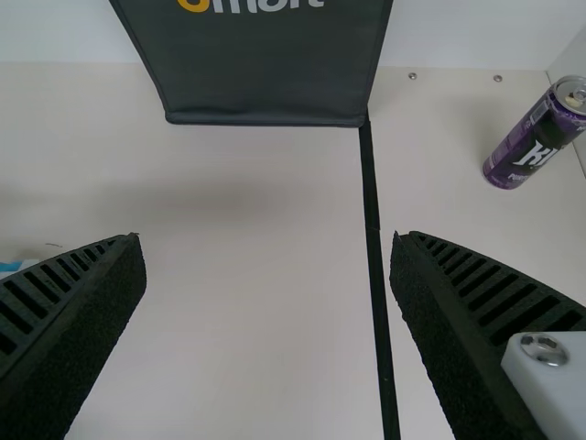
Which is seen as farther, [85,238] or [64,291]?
[85,238]

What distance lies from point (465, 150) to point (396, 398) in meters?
0.35

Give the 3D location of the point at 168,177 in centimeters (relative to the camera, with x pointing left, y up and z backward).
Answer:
(17.4, 5.9, -49.9)

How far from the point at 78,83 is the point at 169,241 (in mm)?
327

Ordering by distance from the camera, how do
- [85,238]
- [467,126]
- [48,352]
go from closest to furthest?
[48,352] < [85,238] < [467,126]

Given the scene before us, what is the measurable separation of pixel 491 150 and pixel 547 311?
52.1 cm

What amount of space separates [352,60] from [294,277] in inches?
10.80

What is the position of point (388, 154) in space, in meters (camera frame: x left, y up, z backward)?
(-0.137, 0.094, -0.520)

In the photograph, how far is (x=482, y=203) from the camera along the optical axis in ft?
1.60

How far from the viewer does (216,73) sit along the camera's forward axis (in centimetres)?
46.2

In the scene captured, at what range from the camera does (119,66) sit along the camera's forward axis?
586mm

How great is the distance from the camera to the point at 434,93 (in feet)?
1.87

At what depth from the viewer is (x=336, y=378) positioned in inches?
15.55

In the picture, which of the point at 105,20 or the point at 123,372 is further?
the point at 105,20

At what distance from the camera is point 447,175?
1.660 feet

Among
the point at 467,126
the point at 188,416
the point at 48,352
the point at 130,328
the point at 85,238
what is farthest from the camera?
the point at 467,126

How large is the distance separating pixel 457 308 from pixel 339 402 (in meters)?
0.35

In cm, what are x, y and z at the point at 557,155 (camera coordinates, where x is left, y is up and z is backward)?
(-38.8, 9.4, -52.4)

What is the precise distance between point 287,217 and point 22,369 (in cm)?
41.5

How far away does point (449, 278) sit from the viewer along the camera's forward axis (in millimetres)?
89

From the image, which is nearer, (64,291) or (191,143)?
(64,291)

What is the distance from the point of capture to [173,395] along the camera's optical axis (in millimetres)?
386

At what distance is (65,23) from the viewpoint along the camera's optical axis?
52.8cm
